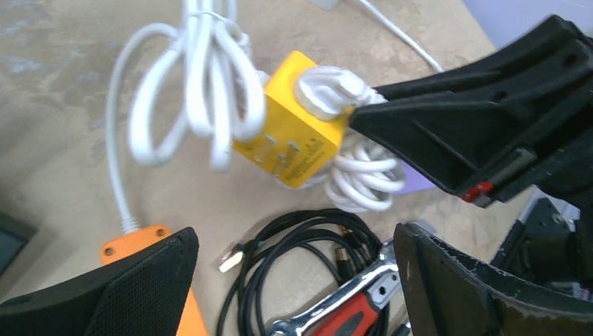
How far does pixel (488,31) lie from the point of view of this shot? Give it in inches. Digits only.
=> 23.7
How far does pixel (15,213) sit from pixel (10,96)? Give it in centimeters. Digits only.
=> 9.4
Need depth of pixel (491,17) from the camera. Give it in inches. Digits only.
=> 23.1
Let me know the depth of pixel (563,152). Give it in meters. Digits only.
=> 0.166
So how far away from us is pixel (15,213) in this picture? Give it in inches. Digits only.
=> 10.5
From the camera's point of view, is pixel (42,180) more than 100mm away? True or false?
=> True
